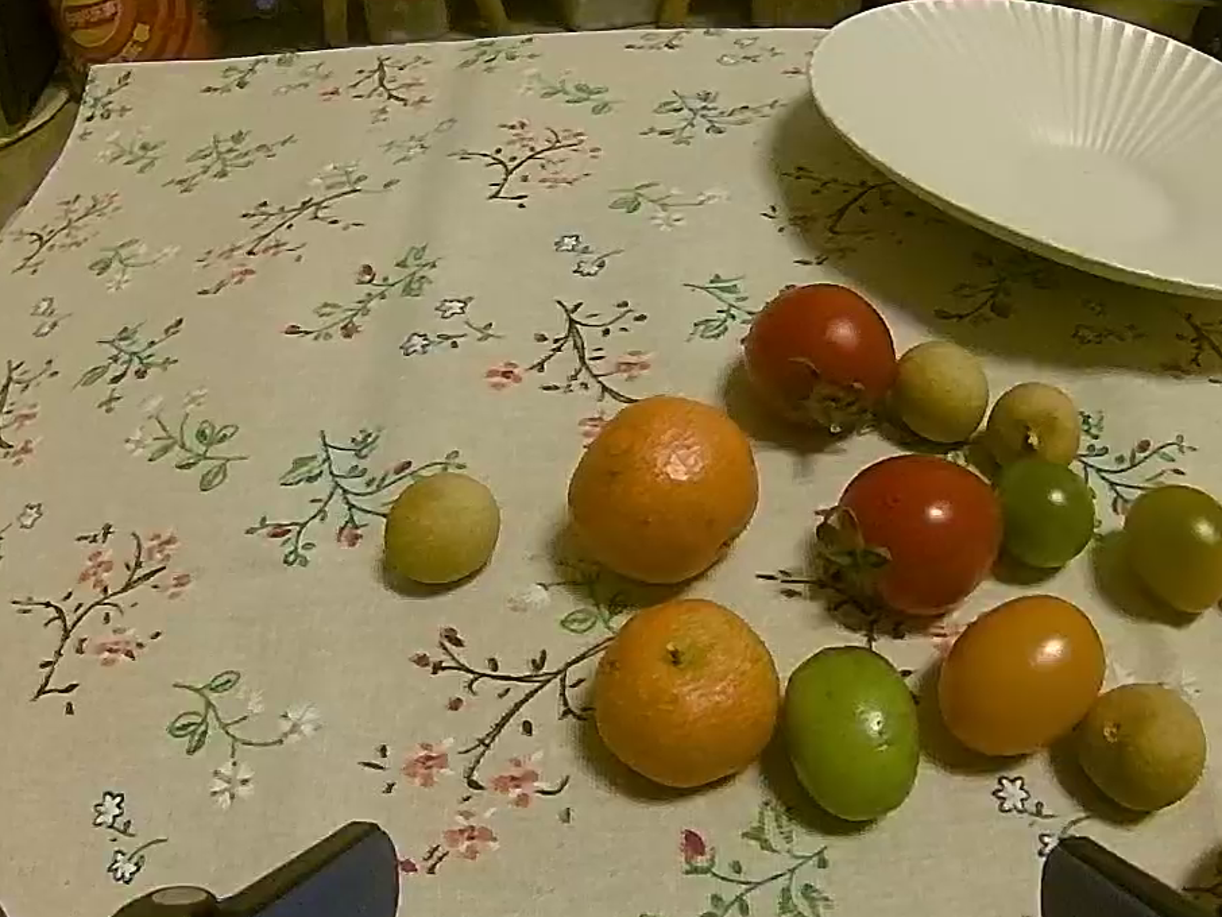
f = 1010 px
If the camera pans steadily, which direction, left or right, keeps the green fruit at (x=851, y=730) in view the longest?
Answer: right
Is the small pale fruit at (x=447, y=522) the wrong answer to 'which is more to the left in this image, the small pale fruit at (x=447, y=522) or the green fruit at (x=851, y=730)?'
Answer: no
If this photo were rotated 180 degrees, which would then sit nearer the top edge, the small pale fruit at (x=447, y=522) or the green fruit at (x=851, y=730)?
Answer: the green fruit
